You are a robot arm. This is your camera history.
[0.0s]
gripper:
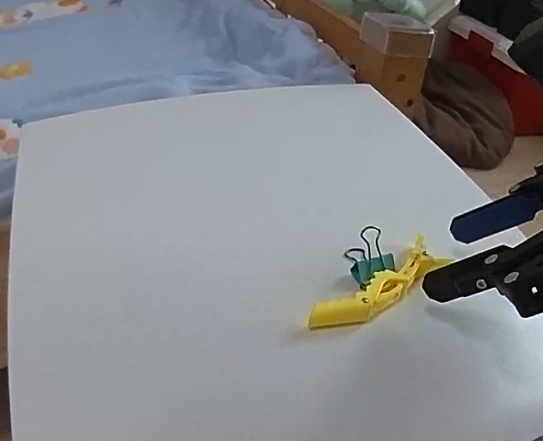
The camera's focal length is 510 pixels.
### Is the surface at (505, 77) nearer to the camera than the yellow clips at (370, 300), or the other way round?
The yellow clips at (370, 300).

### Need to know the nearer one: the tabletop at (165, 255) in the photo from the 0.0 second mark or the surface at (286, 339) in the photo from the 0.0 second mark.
The surface at (286, 339) in the photo from the 0.0 second mark.

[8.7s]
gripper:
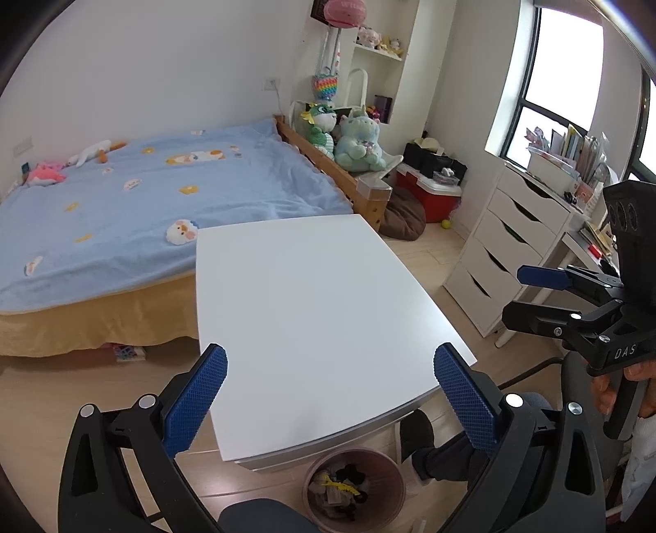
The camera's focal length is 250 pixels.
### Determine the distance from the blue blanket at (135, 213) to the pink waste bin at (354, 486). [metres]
0.942 metres.

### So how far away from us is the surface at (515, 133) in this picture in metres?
1.196 metres.

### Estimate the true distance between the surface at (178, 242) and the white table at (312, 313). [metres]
0.366 metres.

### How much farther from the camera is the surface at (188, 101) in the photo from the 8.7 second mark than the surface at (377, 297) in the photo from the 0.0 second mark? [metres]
0.728 metres.

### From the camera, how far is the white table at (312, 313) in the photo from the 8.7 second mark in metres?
0.330 metres.

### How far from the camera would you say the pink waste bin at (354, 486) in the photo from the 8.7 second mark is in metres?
0.463 metres.

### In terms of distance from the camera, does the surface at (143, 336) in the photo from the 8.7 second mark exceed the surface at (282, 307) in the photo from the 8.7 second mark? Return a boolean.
True

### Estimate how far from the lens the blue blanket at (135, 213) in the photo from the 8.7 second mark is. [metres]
0.549 metres.

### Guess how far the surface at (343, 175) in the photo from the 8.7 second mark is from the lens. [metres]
0.670 metres.

